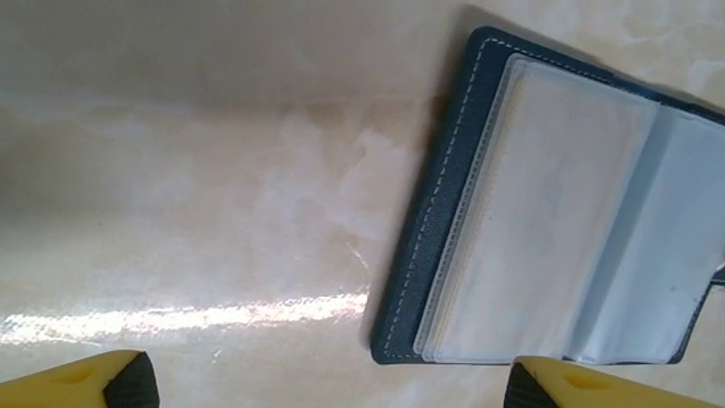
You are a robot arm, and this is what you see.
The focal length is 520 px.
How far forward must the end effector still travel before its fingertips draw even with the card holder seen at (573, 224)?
7.9 centimetres
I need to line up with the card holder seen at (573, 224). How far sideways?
right 8.0 centimetres
